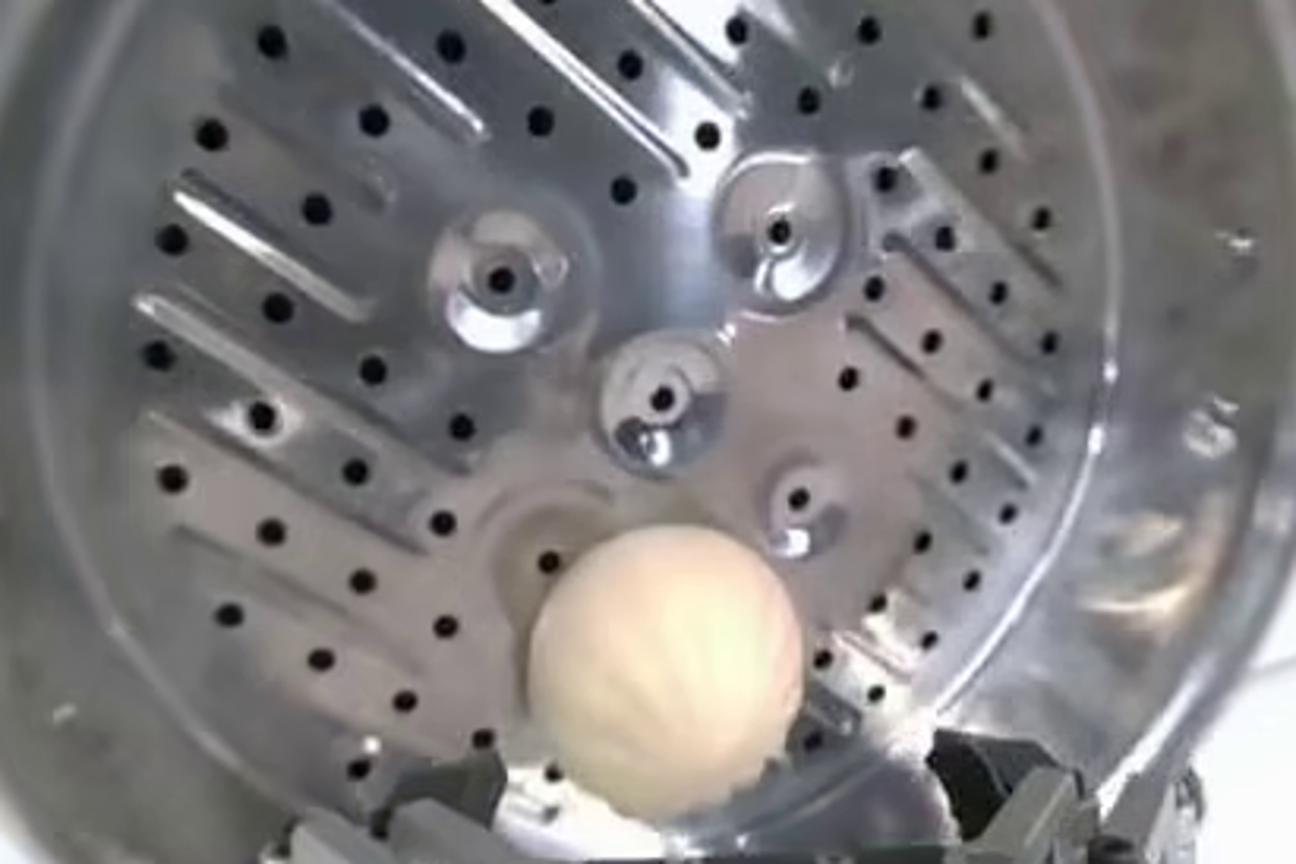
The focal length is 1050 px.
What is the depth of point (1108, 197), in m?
0.287
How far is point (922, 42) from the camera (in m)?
0.255
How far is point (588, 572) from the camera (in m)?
0.251
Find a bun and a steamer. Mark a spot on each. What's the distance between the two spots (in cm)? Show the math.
Bun: at (660, 679), depth ≈ 23.4 cm
Steamer: at (600, 335), depth ≈ 25.0 cm
Offset across the image ≈ 8.1 cm
Depth offset = 25.0 - 23.4 = 1.6 cm
Distance = sqrt(offset across the image^2 + depth offset^2) = sqrt(8.1^2 + 1.6^2) = 8.3 cm
